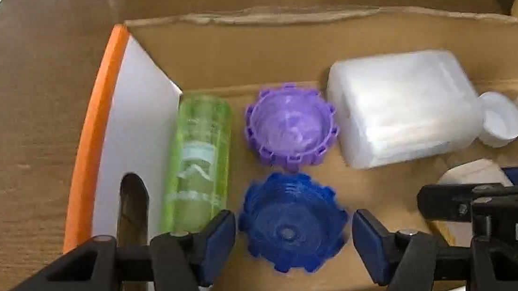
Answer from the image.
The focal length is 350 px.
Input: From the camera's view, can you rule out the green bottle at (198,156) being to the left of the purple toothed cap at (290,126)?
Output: No.
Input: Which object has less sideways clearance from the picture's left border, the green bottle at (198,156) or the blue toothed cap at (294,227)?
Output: The green bottle.
